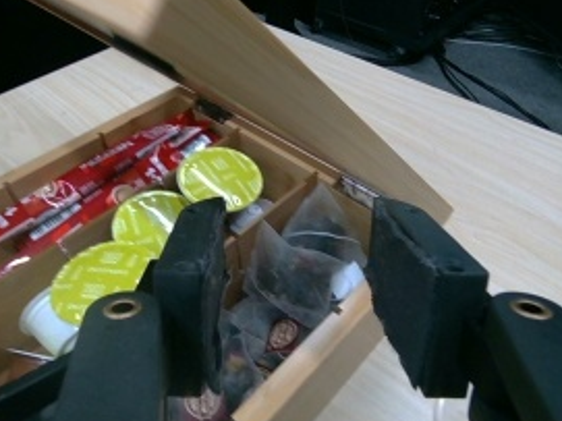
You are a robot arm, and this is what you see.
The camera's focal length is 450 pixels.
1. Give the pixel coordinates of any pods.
(133, 251)
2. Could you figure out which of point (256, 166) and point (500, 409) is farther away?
point (256, 166)
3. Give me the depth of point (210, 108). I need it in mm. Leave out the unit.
329
